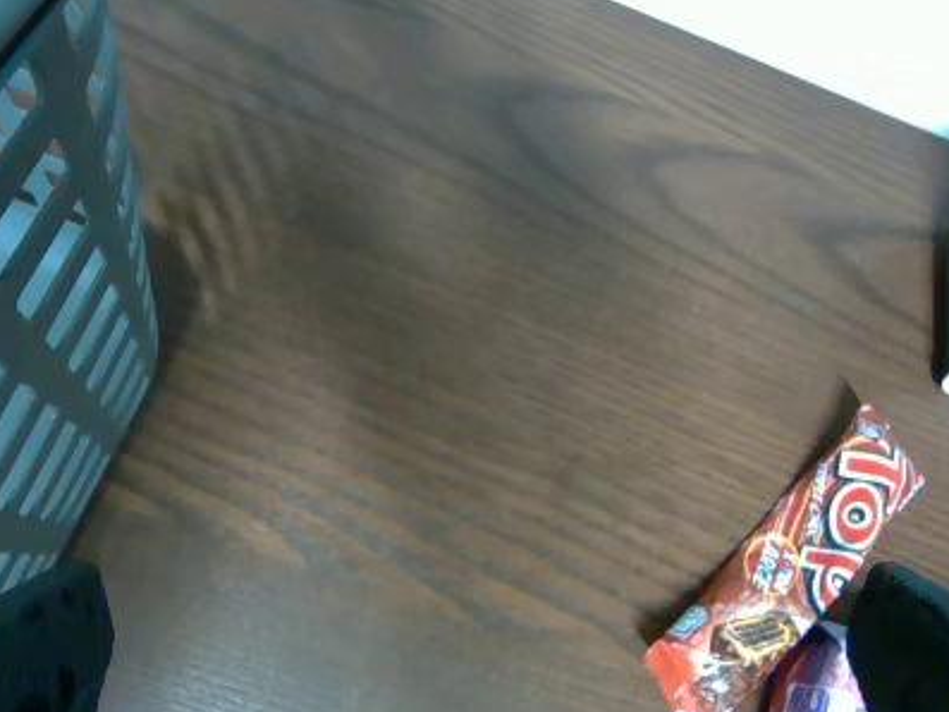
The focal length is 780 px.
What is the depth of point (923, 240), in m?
0.444
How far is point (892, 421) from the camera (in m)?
0.402
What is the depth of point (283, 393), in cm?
34.4
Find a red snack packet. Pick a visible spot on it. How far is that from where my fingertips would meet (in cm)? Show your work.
Where the fingertips would meet: at (470, 605), depth ≈ 9.5 cm
Red snack packet: at (794, 565), depth ≈ 34.7 cm
Ahead = object depth − fingertip depth = 34.7 − 9.5 = 25.2 cm
Right of the fingertips ≈ 14.3 cm
Down from the fingertips ≈ 7.1 cm
Straight-line distance = √(ahead² + right² + down²) = √(25.2² + 14.3² + 7.1²) = 29.8 cm
